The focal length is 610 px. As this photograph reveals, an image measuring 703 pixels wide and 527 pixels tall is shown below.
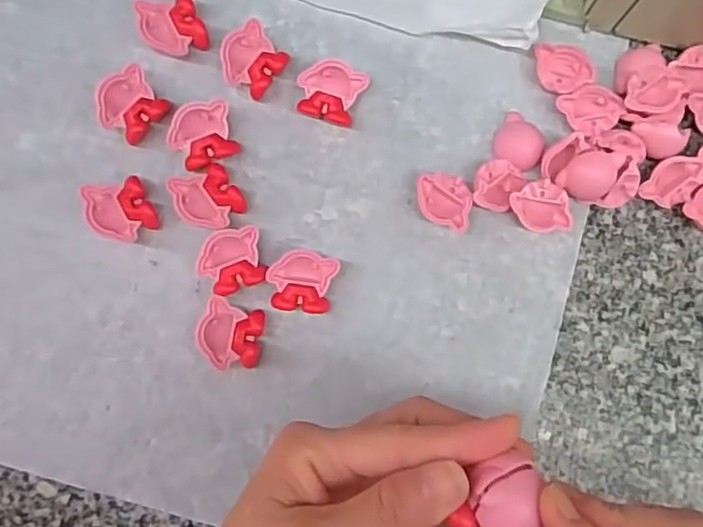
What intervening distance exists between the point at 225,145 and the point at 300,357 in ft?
0.410

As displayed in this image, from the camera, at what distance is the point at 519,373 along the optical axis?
341 millimetres

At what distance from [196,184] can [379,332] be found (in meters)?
0.130

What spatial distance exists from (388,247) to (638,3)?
19.1 cm

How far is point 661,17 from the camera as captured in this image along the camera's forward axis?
339 mm

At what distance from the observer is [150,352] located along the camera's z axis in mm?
342

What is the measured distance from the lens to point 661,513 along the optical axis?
19.4cm

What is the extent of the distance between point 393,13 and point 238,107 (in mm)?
106

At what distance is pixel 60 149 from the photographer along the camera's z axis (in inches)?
13.92

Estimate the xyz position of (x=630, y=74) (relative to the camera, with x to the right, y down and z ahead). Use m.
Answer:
(0.160, -0.108, 0.344)

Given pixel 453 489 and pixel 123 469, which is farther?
pixel 123 469

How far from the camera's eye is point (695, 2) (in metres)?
0.321

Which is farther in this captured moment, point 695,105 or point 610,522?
point 695,105

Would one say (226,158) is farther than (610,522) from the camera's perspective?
Yes

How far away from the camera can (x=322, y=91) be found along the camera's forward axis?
13.68 inches

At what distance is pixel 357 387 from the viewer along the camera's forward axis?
0.339 metres

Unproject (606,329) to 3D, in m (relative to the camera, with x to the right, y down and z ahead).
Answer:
(0.147, 0.038, 0.345)

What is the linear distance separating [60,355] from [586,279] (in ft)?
0.974

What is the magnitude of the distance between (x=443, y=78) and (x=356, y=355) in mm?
170

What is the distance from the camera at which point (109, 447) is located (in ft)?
1.100

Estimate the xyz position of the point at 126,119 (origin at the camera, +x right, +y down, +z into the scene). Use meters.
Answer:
(-0.122, -0.078, 0.341)
